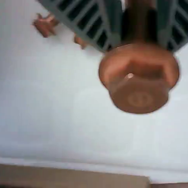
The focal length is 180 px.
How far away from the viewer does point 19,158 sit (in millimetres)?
283

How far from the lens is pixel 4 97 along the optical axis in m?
0.280

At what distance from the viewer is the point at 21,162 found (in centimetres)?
28.3

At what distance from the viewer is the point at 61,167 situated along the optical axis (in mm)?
290

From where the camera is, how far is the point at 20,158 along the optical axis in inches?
11.14

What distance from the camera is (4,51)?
27.8 centimetres

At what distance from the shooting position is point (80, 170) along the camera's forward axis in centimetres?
29.3

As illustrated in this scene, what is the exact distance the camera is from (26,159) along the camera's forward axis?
284mm

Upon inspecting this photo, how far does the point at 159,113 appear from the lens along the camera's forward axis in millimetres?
307
